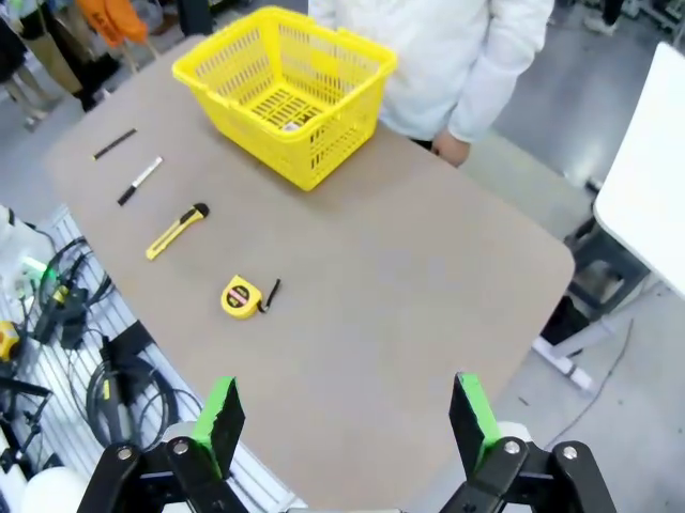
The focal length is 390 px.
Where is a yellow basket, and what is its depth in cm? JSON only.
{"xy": [284, 90], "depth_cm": 80.8}
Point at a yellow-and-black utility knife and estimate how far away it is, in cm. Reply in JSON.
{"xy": [177, 230], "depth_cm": 66.8}
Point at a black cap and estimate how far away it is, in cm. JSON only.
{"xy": [141, 179], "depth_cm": 73.5}
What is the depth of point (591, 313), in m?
1.36
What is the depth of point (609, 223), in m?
0.64
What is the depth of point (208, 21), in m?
2.19
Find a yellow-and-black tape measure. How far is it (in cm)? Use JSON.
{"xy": [244, 295], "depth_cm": 59.4}
